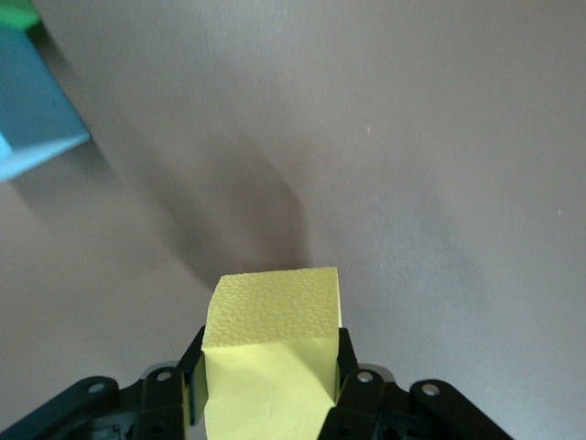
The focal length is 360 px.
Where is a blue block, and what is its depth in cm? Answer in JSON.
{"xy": [41, 126], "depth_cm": 16.5}
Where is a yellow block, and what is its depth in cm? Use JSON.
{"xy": [273, 321], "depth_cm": 14.0}
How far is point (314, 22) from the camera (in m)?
0.182
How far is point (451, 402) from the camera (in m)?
0.100
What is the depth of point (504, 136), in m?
0.202
